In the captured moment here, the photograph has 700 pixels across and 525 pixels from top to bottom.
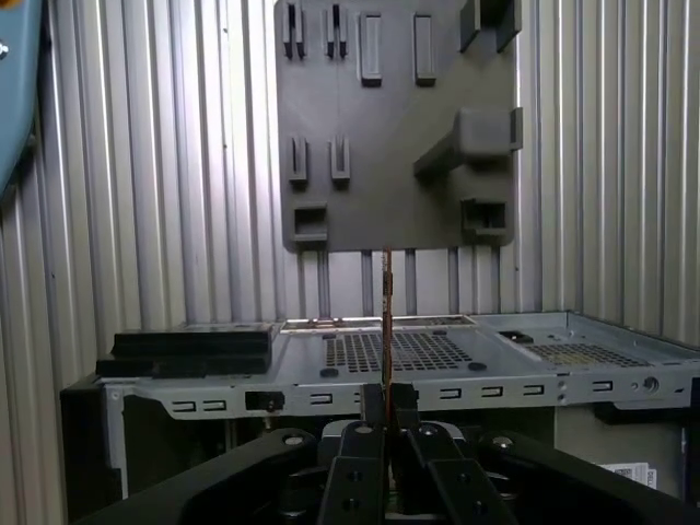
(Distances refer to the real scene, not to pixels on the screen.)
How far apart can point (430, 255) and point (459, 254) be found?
2.7 centimetres

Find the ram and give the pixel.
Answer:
(388, 317)

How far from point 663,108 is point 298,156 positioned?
0.34 meters

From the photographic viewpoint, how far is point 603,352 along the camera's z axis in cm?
30.0

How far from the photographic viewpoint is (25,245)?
0.37m

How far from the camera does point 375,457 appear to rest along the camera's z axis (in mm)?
98

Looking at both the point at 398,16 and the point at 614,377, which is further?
the point at 398,16

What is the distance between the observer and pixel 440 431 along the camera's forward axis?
11.6 centimetres

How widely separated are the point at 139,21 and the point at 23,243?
21.4 cm

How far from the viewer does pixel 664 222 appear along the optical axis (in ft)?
1.31

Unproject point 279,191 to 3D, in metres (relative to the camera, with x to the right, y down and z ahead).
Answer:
(-0.062, -0.066, 0.378)

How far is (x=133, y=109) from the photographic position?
36.6 cm

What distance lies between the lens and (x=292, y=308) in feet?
1.26

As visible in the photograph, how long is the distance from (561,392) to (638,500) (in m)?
0.16

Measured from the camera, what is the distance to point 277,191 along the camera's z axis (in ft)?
1.24

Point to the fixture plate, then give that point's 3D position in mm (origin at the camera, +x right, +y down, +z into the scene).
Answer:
(394, 143), at (38, -107, 375)

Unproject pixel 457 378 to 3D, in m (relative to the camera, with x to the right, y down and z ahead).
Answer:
(0.055, 0.058, 0.223)

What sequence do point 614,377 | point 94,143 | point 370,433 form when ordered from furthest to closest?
1. point 94,143
2. point 614,377
3. point 370,433

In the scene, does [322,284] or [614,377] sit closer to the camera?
[614,377]
